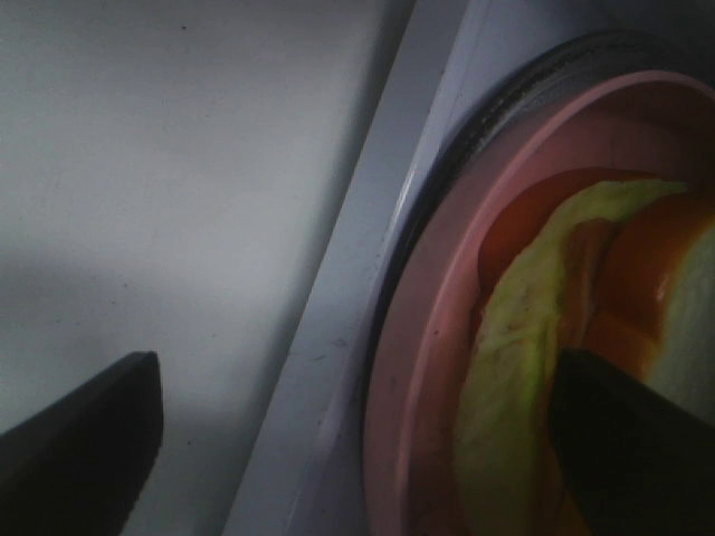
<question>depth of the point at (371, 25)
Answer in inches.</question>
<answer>around 8.2 in</answer>
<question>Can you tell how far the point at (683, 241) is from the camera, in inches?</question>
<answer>around 6.6 in</answer>
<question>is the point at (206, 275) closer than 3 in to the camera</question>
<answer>nope</answer>
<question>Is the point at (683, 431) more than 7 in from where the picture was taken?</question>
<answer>nope</answer>
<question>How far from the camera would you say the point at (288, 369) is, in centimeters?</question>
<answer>around 18.1 cm</answer>
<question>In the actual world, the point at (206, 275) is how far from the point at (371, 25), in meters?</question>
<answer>around 0.109 m</answer>
